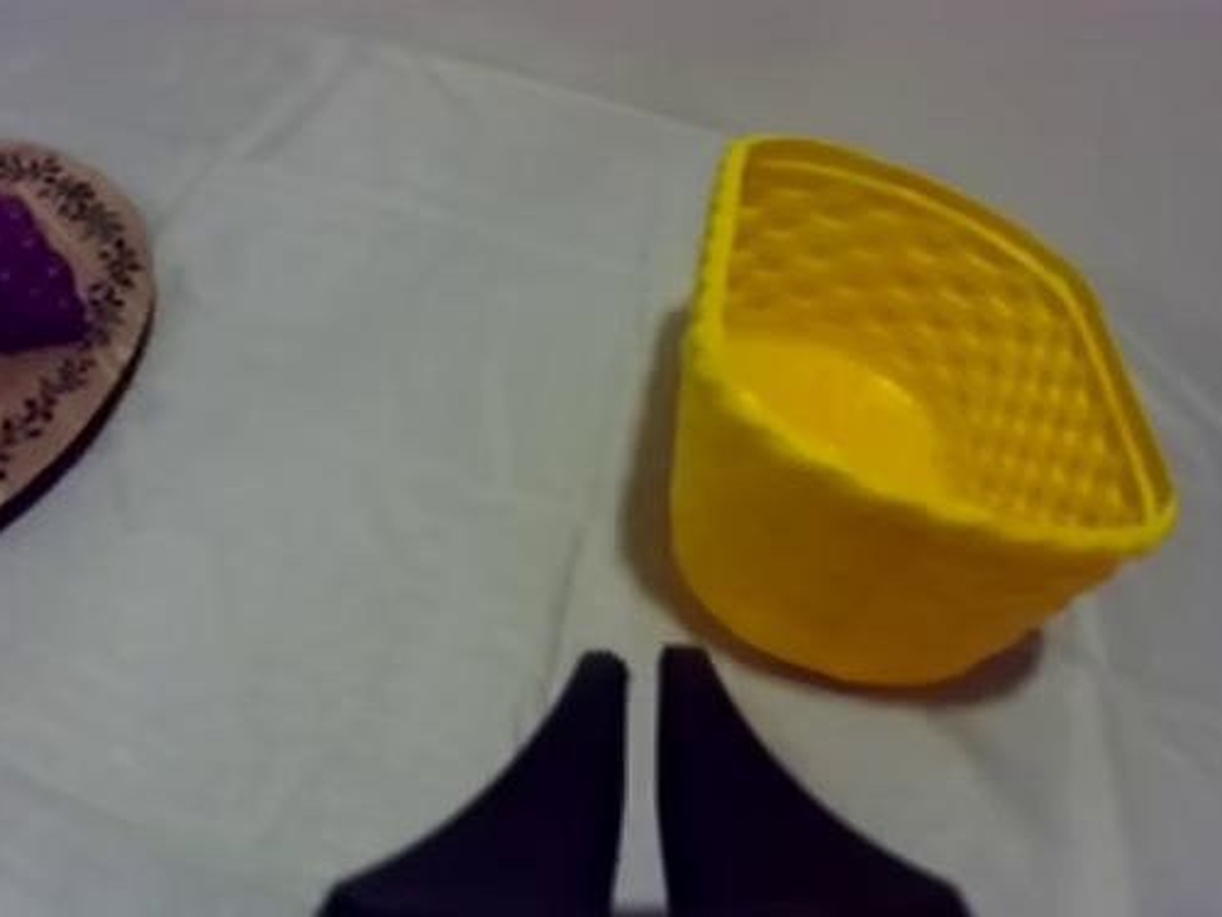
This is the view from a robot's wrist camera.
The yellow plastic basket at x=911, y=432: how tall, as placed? About 10.4 cm
